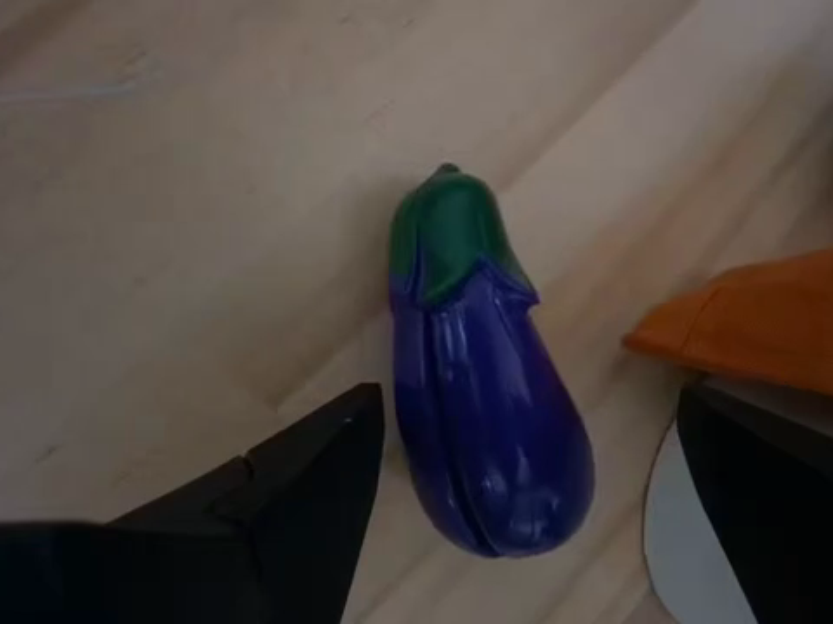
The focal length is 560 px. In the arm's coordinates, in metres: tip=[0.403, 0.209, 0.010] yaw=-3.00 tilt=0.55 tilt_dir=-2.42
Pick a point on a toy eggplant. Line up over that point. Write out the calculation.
Toy eggplant: pixel (483, 397)
Going straight down, the gripper lands at: (534, 415)
Error right in the picture ≈ -0.016 m
Error up in the picture ≈ 0.006 m
Picture right, in the arm's axes = (cos(yaw), sin(yaw)) = (cos(-3.00), sin(-3.00)) = (-0.990, -0.141)
Picture up, in the arm's axes = (-sin(yaw), cos(yaw)) = (0.141, -0.990)
Move = error right × picture right + error up × picture up = -0.016 × (-0.990, -0.141) + 0.006 × (0.141, -0.990) = (0.017, -0.004) m
Target = tip + move = (0.403, 0.209) + (0.017, -0.004) = (0.420, 0.205) m
Distance to move = √(0.017² + (-0.004)²) = 0.017 m
Lined up already (within 0.02 m)? 0.017 < 0.02, so yes
